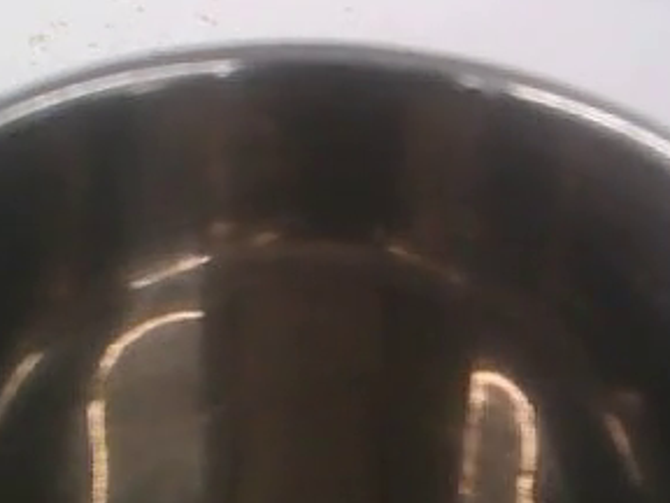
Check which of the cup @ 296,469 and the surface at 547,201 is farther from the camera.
The cup @ 296,469.

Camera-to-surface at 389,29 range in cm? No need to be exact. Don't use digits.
Thirty-five centimetres.

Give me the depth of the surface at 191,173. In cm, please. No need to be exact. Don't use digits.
Eleven centimetres.

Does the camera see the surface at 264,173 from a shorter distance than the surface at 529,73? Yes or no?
Yes.

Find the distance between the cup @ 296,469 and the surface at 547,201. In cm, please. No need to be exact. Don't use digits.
Four centimetres.

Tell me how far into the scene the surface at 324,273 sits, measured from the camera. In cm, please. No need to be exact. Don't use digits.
Twelve centimetres.

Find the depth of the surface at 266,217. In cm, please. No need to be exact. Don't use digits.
Twelve centimetres.

